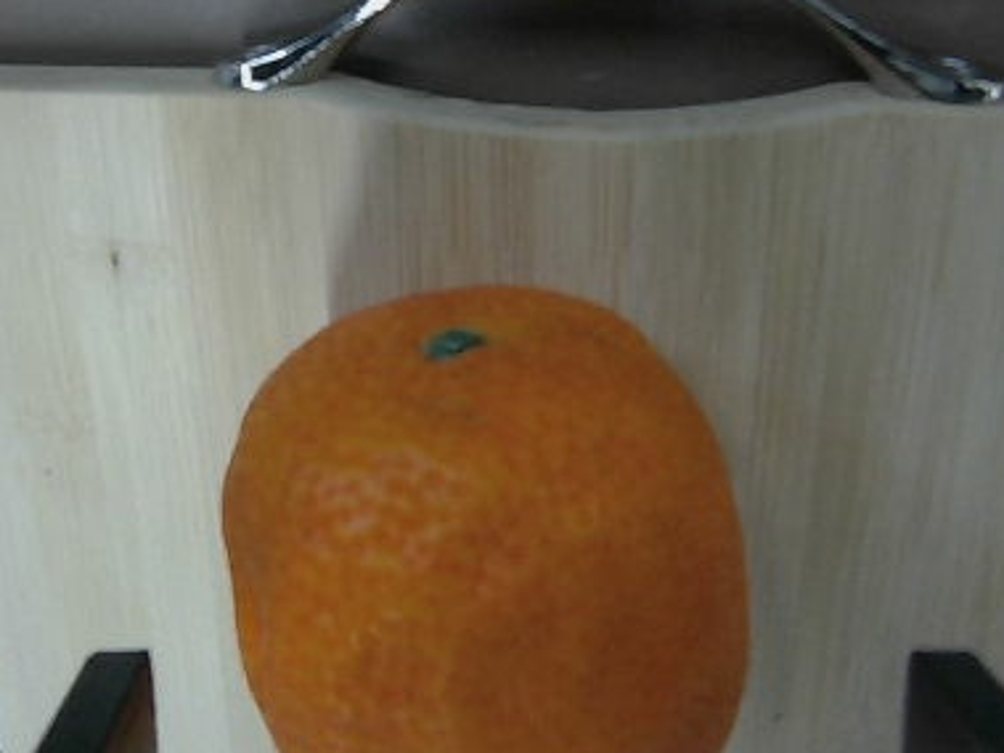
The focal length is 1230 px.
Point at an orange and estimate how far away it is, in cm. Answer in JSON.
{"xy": [488, 547], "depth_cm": 14.5}
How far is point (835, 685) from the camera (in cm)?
22.1
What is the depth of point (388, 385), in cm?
15.9
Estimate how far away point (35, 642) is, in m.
0.256
